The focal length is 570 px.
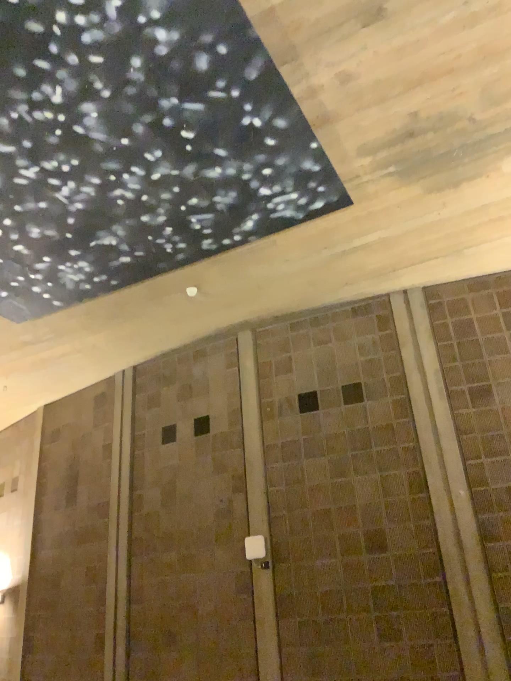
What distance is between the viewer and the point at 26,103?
3652mm

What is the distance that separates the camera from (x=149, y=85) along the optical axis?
3582mm

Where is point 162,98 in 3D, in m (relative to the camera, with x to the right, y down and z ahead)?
(-0.59, -1.52, 3.68)

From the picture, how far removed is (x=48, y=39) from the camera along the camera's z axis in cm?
326

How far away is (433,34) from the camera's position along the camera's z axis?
348 centimetres

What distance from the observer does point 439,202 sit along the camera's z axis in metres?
4.93

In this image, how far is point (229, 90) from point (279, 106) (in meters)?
0.37

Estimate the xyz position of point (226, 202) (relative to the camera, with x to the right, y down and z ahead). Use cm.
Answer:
(-23, -109, 475)

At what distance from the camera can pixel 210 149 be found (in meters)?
4.11

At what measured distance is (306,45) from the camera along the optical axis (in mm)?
3486

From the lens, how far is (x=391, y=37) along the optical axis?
347cm

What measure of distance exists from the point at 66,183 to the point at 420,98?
2.64m

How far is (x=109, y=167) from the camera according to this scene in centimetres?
421

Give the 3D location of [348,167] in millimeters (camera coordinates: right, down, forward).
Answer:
(744, -1308, 4492)
